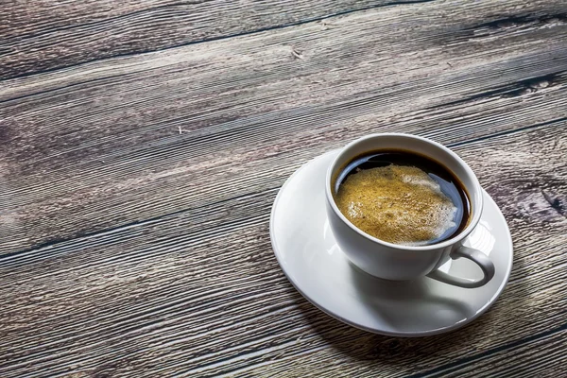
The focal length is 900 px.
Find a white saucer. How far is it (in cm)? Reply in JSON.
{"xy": [368, 291], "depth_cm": 54.1}
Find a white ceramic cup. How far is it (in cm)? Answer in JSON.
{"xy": [403, 254], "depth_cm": 50.5}
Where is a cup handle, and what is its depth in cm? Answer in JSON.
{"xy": [464, 281], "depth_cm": 52.8}
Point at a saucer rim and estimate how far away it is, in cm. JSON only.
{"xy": [383, 331], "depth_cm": 52.1}
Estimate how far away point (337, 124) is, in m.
0.680
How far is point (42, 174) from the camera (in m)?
0.635
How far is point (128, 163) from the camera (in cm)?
64.5
